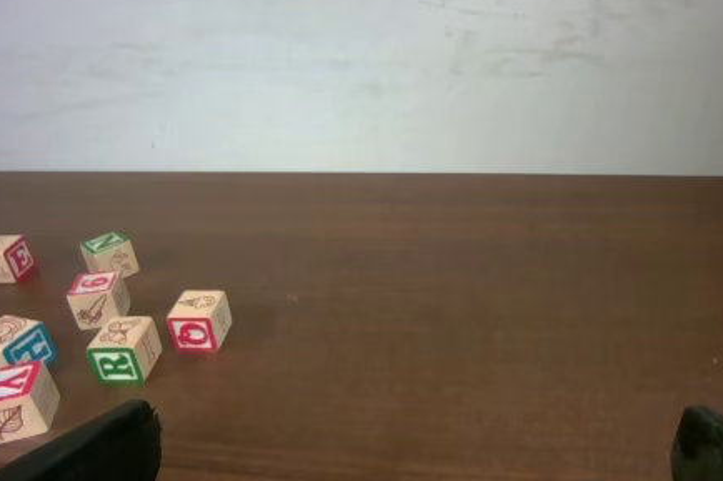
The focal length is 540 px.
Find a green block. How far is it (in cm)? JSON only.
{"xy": [115, 366], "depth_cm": 33.7}
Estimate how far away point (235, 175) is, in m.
0.64
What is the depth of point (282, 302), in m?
0.42
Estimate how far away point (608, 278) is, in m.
0.44
